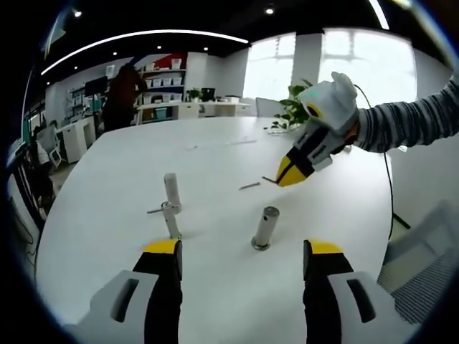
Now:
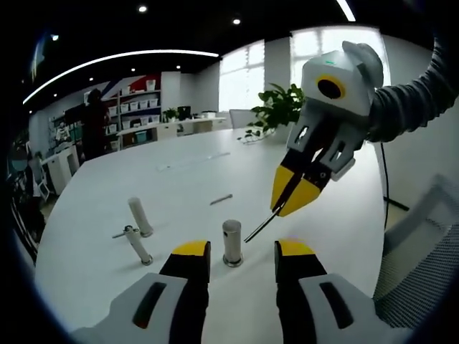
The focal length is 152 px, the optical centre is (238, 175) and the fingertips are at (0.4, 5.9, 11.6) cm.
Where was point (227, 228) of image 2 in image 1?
[268, 213]
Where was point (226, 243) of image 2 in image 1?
[261, 226]
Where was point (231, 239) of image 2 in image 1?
[268, 223]
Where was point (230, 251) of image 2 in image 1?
[262, 235]
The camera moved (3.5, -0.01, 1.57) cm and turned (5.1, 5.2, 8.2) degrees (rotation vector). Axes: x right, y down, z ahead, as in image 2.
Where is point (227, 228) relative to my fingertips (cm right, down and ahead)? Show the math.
Match in image 1: (268, 213)
Lens distortion: small
Without the rotation = (268, 213) rotated by (-5.1, -5.2, -8.2) degrees = (261, 223)
Parallax in x = 261 - 227 = 34 px
Pixels from centre = 261 - 238 = 23 px
Depth = (focal length * move right - pixels from centre * move ahead) / parallax = (152 * 3.5 - 23 * 1.57) / 34 = (532 - 36.11) / 34 = 495.89 / 34 = 14.6 cm
Right of the camera ~ -1.1 cm
Down from the camera ~ 5.3 cm
Offset = (right, down, depth) - fingertips = (-1.1, 5.3, 14.6) - (0.4, 5.9, 11.6) = (-1.5, -0.6, 3.0) cm
Between the fingers? no
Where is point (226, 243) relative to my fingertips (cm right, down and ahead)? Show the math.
Match in image 1: (261, 226)
Lens distortion: too large to triangulate
Estimated depth ~ 15.3 cm
Right of the camera ~ -1.4 cm
Down from the camera ~ 7.3 cm
Offset = (right, down, depth) - fingertips = (-1.4, 7.3, 15.3) - (0.4, 5.9, 11.6) = (-1.8, 1.4, 3.7) cm
Between the fingers? no
